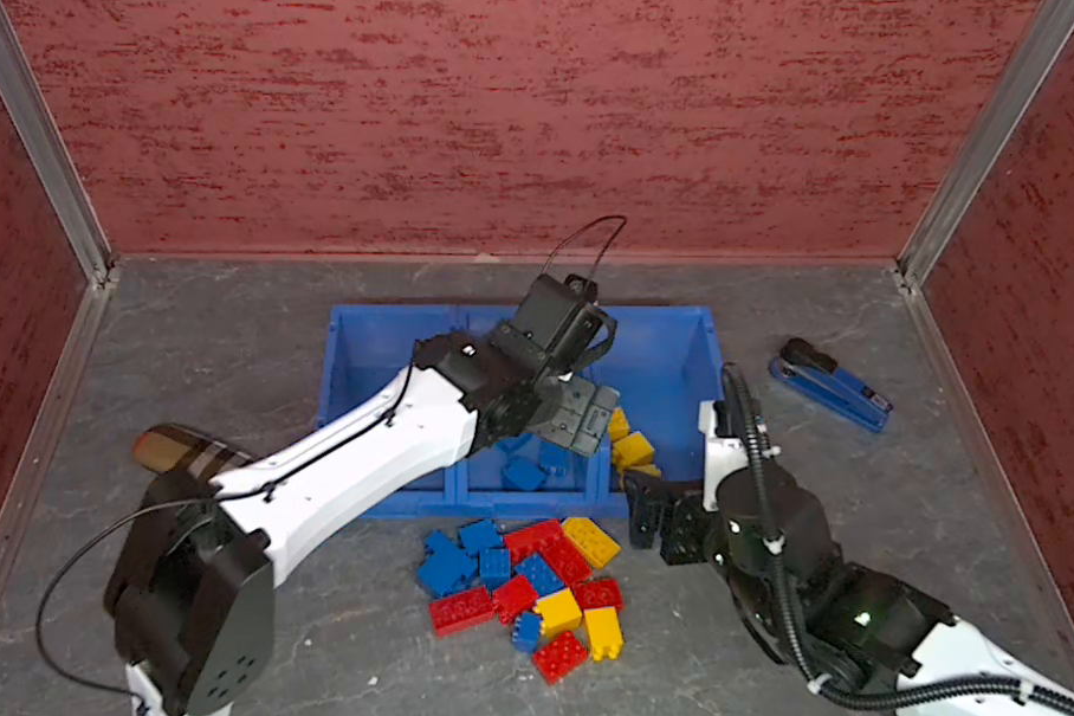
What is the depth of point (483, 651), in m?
0.889
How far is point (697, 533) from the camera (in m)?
0.713
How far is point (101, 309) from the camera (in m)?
1.216
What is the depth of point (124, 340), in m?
1.162
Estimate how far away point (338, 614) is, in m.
0.918
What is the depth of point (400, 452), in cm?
55.7
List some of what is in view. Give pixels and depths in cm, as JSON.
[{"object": "blue black stapler", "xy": [812, 374], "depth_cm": 107.2}]
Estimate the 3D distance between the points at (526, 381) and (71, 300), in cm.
87.3
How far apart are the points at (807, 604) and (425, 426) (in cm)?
29.3
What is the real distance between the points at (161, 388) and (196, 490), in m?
0.646
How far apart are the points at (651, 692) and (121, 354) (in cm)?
78.2
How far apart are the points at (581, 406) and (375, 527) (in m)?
0.330
